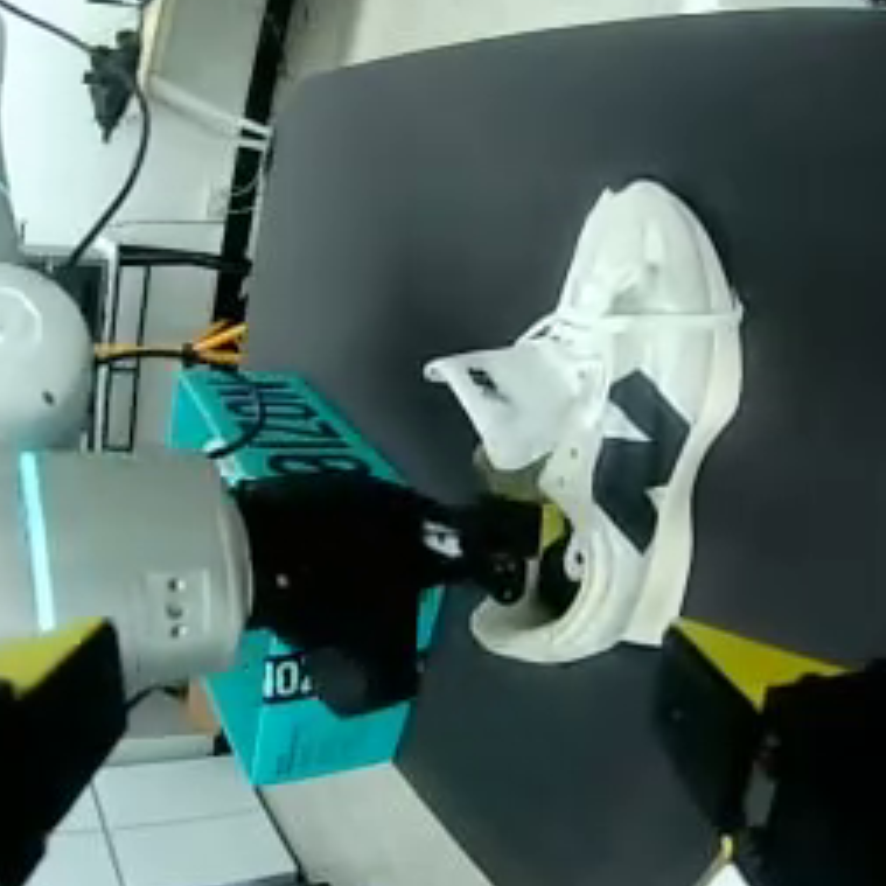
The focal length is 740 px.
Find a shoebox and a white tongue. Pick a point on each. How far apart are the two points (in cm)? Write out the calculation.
Shoebox: at (285, 740), depth ≈ 60.9 cm
White tongue: at (513, 390), depth ≈ 34.9 cm
Offset in the image plane ≈ 35.7 cm
Depth offset = 60.9 - 34.9 = 26.0 cm
Straight-line distance = √(offset in the image plane² + depth offset²) = √(35.7² + 26.0²) = 44.2 cm
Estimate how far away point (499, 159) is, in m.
0.595
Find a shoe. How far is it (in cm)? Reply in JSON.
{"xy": [614, 393], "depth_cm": 37.2}
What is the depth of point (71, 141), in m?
2.889
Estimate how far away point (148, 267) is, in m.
3.208
